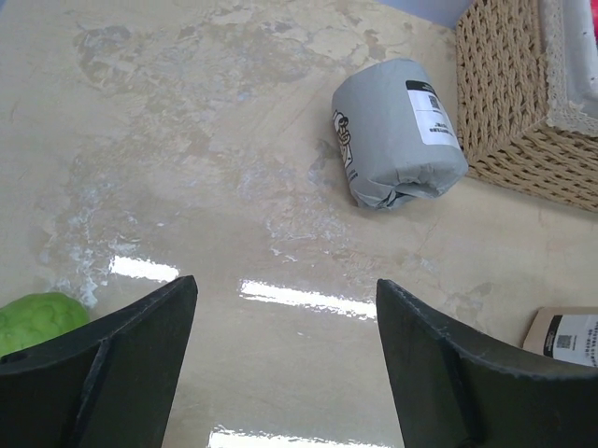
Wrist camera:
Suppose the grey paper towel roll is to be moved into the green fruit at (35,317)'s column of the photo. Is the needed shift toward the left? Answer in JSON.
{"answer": "yes"}
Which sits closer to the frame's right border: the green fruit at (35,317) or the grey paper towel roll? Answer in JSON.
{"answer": "the grey paper towel roll"}
